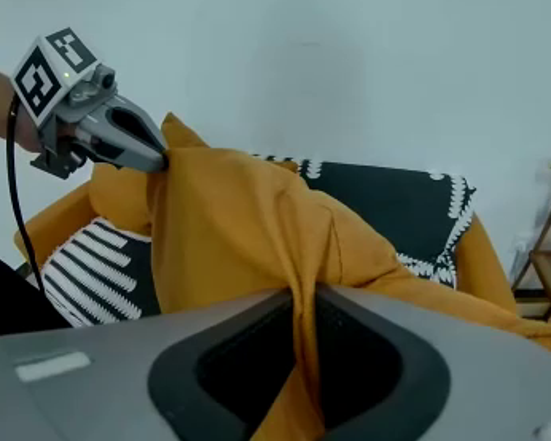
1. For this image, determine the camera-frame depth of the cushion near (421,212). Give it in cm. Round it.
67cm.
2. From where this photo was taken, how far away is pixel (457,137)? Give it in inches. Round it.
22in.
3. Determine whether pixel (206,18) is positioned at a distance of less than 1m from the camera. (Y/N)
Y.
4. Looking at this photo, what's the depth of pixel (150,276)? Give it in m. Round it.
0.81m.
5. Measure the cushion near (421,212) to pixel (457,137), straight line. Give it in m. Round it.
0.26m.
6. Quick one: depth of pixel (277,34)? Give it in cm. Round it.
58cm.
